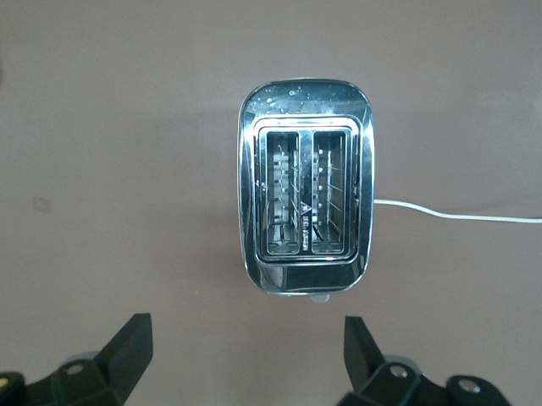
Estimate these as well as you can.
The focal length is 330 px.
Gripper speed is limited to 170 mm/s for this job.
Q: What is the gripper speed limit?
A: The gripper speed limit is 170 mm/s.
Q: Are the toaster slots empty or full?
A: Empty
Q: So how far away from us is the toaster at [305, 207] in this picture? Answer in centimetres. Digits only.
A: 37.9
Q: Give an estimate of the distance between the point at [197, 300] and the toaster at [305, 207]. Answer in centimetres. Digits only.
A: 31.3
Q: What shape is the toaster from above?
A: It is a rectangle with rounded corners.
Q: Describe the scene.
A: A shiny metal toaster with two slots is seen from above on a plain, light greyish-brown surface. A white cord runs from it to the right edge of the view. Two black gripper fingers show at the bottom corners.
